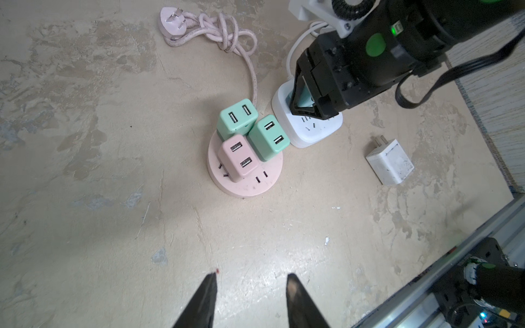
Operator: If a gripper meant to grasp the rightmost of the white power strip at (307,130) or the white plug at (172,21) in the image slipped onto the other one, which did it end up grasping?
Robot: the white plug
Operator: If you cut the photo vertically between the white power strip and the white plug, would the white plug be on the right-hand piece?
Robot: no
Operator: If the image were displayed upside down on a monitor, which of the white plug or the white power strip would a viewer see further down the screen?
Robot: the white plug
